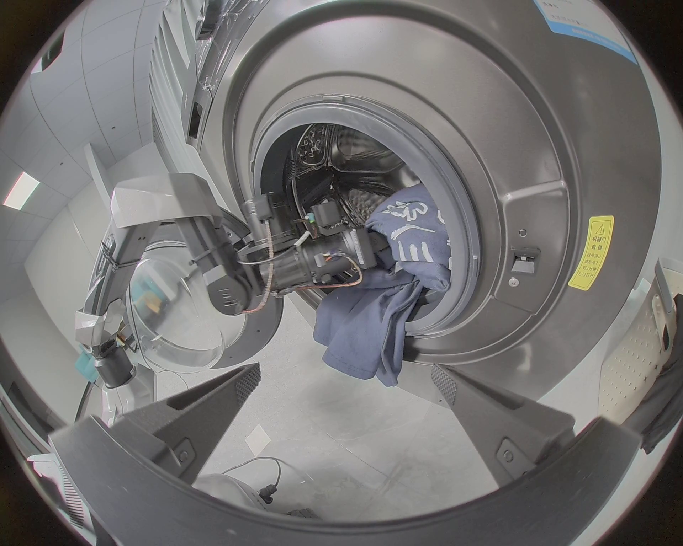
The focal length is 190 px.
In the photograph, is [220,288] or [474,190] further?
[220,288]

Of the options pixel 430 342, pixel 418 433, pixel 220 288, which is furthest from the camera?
pixel 418 433

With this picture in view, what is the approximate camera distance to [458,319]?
0.175 m

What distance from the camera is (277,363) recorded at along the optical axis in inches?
28.39

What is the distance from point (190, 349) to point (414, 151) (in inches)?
24.31

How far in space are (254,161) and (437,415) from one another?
0.655 meters

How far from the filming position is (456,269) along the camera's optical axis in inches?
5.53

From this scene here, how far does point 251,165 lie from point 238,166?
64 millimetres

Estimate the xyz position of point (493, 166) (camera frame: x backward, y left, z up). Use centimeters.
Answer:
(-8.0, -8.9, 6.2)

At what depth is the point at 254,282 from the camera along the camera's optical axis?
0.221 meters

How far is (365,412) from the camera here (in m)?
0.456

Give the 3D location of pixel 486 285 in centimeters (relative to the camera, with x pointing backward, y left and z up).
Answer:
(-13.0, -12.0, -1.1)

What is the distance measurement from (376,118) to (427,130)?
3.4 cm

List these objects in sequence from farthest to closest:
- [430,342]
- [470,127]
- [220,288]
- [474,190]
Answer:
[430,342]
[220,288]
[474,190]
[470,127]

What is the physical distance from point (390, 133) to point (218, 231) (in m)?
0.218

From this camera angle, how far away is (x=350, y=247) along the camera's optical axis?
225 mm

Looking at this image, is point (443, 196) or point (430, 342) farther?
point (430, 342)

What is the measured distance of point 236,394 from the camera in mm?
72

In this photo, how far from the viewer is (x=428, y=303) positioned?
0.852ft

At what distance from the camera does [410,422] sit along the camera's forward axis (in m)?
0.388

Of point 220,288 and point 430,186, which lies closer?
point 430,186

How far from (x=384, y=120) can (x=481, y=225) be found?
0.313 ft

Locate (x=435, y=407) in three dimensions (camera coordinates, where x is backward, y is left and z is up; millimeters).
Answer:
(-394, -249, -360)
